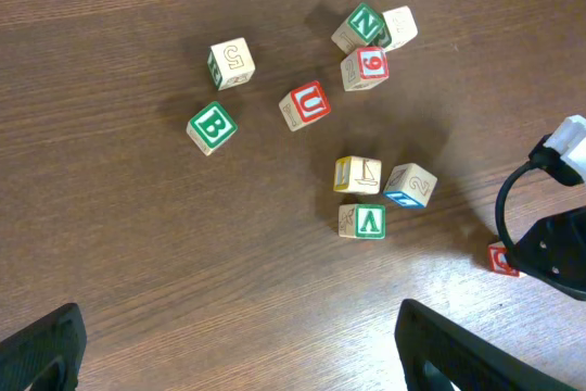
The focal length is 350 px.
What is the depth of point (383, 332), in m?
0.340
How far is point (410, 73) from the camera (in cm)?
36.9
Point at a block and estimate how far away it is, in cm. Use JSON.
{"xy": [409, 188], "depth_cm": 32.3}
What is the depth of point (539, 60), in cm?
40.8
